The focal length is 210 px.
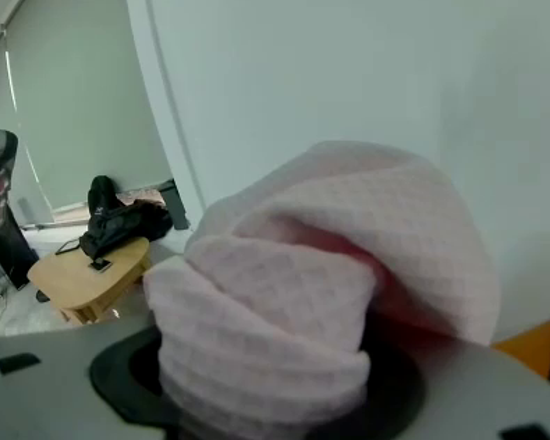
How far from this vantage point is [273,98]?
2.145 ft

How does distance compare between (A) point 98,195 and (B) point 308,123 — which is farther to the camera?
(A) point 98,195

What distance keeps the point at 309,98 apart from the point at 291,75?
9.7 centimetres

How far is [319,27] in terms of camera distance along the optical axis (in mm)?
511

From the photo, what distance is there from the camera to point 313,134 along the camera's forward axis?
0.701 metres

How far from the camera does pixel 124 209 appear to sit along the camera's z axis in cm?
96.6

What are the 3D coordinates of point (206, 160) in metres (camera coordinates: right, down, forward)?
(-0.278, -0.241, 0.805)

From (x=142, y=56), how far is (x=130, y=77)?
332 millimetres

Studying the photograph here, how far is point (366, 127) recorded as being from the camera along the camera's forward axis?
65.6cm

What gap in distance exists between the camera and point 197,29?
1.778 feet

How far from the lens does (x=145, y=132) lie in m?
0.967

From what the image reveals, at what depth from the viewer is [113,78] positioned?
799 millimetres

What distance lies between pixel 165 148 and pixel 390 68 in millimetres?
901

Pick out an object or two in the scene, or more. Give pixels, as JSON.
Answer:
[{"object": "cloth", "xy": [293, 309]}]

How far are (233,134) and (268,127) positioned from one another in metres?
0.136

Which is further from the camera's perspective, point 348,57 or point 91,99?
point 91,99

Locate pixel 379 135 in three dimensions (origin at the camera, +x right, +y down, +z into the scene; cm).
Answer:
(36.7, -28.4, 66.2)

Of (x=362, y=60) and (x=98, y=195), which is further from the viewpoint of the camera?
(x=98, y=195)
